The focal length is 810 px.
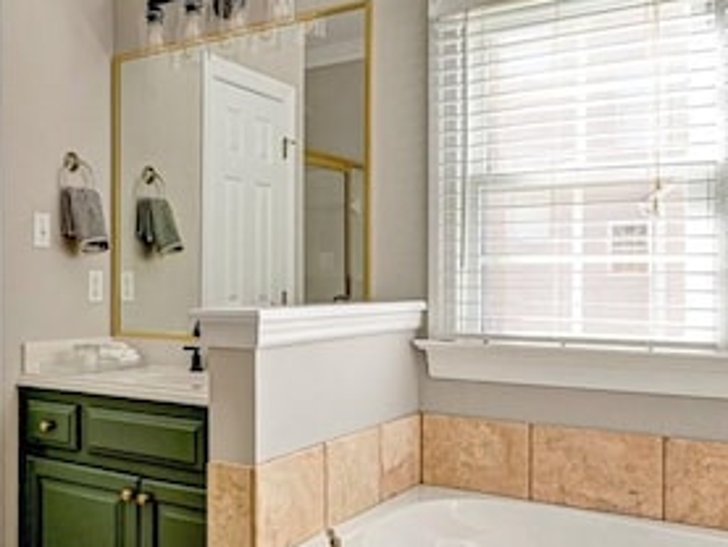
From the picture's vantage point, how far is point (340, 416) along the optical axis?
2053 mm

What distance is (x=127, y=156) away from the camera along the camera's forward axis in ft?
9.85

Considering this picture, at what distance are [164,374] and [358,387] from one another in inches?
35.9

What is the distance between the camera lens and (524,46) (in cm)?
238

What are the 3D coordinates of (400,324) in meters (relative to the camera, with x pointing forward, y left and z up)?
(2.35, -0.09, -0.14)

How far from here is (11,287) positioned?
2576mm

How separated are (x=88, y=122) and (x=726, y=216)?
6.75ft

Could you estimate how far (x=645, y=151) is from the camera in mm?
2268

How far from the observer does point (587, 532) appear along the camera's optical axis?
83.9 inches

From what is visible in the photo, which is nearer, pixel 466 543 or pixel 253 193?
pixel 466 543

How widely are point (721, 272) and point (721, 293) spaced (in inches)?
2.0

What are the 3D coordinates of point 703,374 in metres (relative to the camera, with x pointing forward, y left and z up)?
(2.18, -0.78, -0.25)

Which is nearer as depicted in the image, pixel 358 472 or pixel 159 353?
pixel 358 472

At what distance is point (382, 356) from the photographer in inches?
89.2

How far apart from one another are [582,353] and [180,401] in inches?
42.8

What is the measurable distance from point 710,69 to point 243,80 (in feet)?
4.57

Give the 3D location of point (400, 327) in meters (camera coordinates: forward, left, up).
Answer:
(2.36, -0.09, -0.15)

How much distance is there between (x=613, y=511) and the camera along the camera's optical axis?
2.26m

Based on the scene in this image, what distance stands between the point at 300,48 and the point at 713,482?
169cm

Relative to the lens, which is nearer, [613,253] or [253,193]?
[613,253]

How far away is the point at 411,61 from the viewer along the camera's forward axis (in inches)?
99.4
